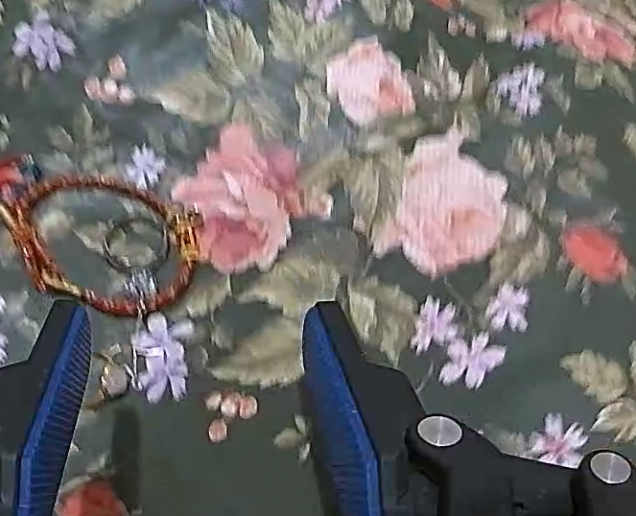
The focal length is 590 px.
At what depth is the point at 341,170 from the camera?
7.84 inches

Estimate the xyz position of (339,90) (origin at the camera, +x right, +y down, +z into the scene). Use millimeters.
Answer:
(9, -61, 212)

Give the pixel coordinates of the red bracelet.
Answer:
(102, 249)

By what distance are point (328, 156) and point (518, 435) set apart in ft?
0.394

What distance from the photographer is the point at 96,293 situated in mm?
179

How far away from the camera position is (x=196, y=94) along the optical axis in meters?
0.209

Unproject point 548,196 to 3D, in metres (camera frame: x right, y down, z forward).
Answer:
(0.070, -0.016, 0.170)

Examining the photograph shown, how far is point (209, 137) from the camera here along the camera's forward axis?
0.208 m

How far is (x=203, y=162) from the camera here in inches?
8.12

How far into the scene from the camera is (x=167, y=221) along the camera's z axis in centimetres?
19.6

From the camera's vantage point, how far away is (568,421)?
0.409 feet

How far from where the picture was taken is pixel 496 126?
7.40 inches

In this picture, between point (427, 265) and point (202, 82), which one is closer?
point (427, 265)

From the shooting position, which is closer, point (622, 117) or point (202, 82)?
point (622, 117)

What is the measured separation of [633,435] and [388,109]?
0.140 meters

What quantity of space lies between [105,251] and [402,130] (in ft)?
0.365

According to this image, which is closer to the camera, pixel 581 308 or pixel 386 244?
pixel 581 308

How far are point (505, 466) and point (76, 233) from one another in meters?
0.160
